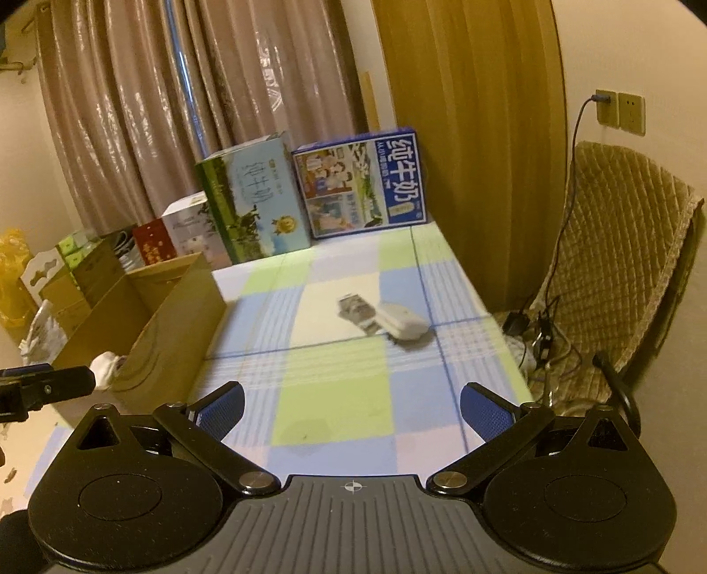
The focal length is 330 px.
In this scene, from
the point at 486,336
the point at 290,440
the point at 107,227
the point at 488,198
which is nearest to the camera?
the point at 290,440

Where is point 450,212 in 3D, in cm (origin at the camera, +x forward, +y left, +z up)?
(84.8, -26.5, 25.4)

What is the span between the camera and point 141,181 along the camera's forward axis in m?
1.46

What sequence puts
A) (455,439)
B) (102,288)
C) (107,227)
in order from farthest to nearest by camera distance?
(107,227) > (102,288) > (455,439)

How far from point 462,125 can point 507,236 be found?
1.191 feet

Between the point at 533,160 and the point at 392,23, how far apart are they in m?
0.53

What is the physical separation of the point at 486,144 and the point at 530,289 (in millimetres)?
527

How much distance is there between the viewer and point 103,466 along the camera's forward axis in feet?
0.16

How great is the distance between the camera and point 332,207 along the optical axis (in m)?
0.75

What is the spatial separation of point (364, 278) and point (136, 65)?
1.74 meters

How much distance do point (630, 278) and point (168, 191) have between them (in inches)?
78.48

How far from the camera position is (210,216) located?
70.4cm

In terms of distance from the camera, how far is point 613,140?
53.0cm

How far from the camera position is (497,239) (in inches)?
35.56

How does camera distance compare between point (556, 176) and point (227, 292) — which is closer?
point (227, 292)

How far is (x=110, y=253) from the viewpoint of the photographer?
1.30 meters

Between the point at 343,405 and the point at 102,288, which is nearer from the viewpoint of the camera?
the point at 343,405

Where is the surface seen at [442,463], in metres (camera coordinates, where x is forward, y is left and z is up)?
(0.306, -0.093, -0.164)

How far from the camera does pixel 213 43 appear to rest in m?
1.10

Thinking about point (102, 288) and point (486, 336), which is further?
point (102, 288)

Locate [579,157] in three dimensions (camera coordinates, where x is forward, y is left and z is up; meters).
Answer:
(0.626, -0.567, 0.372)

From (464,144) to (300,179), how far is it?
1.390 feet

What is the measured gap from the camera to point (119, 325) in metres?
0.55
